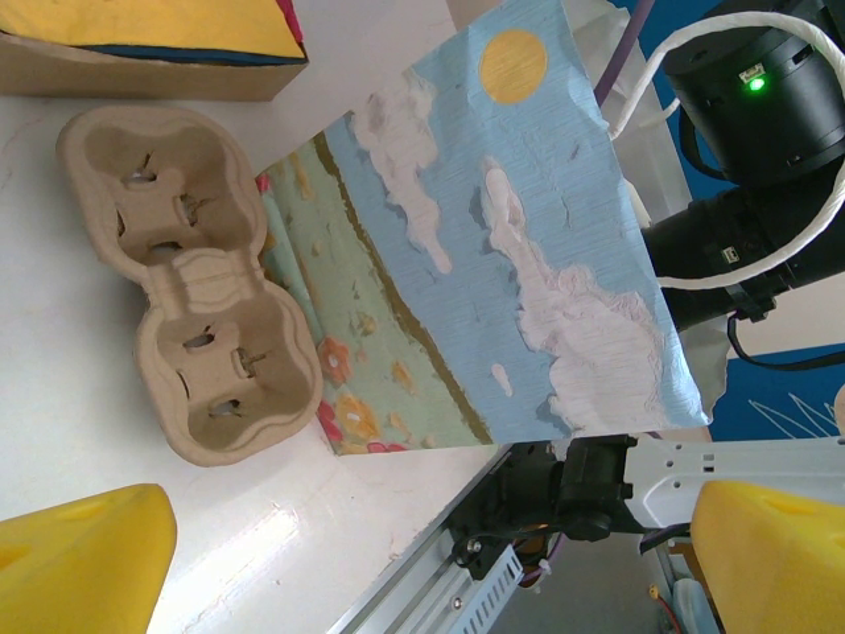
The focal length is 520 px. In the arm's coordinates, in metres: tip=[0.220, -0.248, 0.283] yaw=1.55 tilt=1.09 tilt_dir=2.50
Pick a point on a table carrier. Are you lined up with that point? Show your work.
Table carrier: at (200, 318)
Where the gripper would land if lowered straight down: (44, 511)
Offset right in the image ≈ 0.046 m
Offset up in the image ≈ 0.106 m
Image right, in the arm's axes = (cos(yaw), sin(yaw)) = (cos(1.55), sin(1.55)) = (0.021, 1.000)
Image up, in the arm's axes = (-sin(yaw), cos(yaw)) = (-1.000, 0.021)
Move = offset right × image right + offset up × image up = 0.046 × (0.021, 1.000) + 0.106 × (-1.000, 0.021) = (-0.105, 0.048) m
Target = tip + move = (0.220, -0.248) + (-0.105, 0.048) = (0.115, -0.200) m
Distance to move = √((-0.105)² + 0.048²) = 0.115 m
Lined up (within 0.02 m)? 0.115 ≥ 0.02, so no
